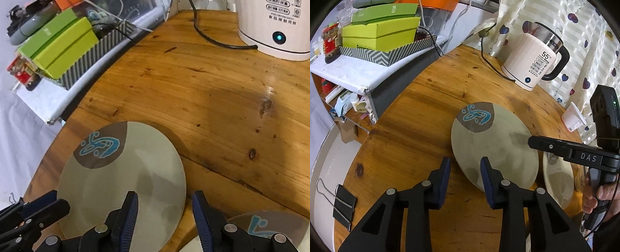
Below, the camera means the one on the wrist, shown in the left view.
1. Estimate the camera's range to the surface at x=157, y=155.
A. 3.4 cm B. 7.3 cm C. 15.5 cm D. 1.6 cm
C.
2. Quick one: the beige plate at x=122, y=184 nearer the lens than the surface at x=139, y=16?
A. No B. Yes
B.
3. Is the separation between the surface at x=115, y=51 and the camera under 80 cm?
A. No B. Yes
B.
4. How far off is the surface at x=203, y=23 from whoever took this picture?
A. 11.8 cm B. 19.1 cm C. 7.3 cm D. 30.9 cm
D.
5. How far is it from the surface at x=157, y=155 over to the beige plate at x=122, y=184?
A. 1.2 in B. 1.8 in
B.
